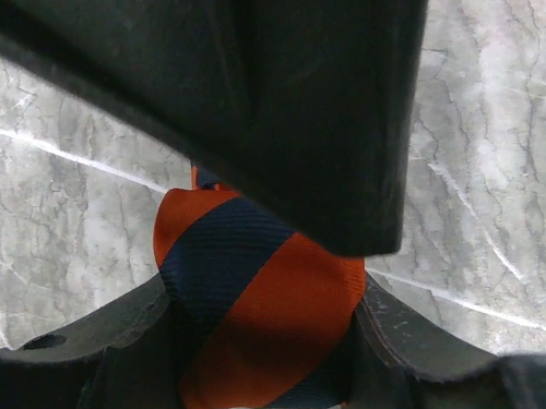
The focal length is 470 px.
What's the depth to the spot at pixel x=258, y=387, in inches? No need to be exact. 4in.
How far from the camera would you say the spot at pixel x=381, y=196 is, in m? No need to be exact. 0.07m.
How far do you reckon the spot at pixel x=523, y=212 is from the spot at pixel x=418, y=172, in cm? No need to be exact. 3cm.
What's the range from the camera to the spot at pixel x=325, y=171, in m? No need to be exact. 0.07m.
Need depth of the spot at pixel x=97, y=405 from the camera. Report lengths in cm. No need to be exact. 7cm.
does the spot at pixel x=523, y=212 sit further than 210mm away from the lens No.
